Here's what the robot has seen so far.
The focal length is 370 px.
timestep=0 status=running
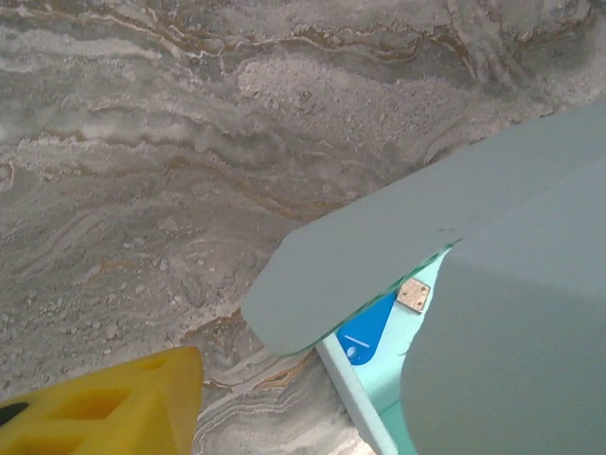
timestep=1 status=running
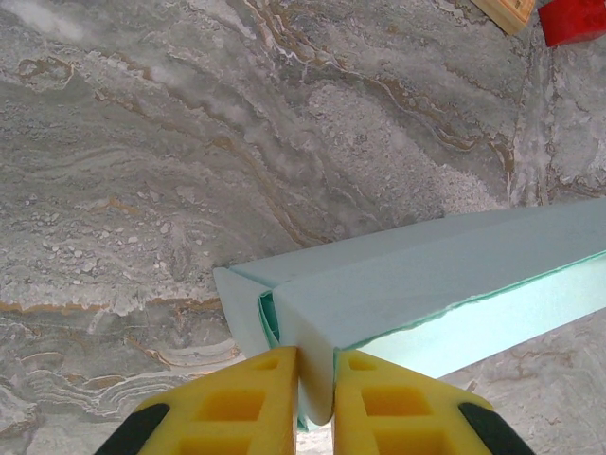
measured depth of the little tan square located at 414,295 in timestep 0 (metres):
0.211
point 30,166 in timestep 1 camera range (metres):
0.170
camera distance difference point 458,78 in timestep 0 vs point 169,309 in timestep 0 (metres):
0.074
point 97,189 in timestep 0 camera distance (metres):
0.187
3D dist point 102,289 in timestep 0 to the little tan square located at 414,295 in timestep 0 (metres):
0.163
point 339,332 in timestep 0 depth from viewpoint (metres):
0.195
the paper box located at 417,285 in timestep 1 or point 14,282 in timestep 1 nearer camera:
paper box located at 417,285 in timestep 1
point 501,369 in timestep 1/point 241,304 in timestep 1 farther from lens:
point 501,369 in timestep 1
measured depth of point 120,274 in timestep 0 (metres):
0.182
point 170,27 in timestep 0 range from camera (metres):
0.215
